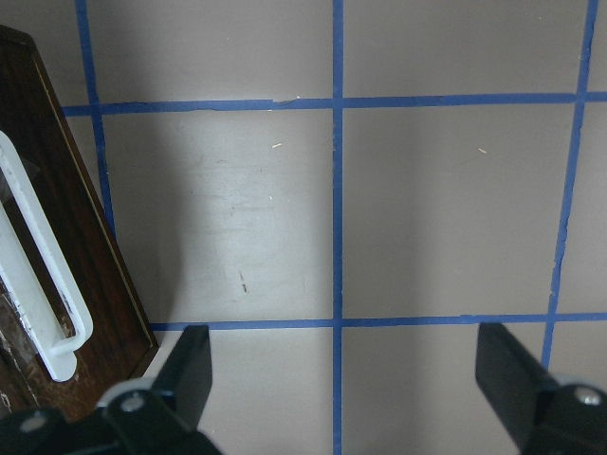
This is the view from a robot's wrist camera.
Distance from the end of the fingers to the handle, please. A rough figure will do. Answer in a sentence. The handle lies roughly 26 centimetres from the fingertips.
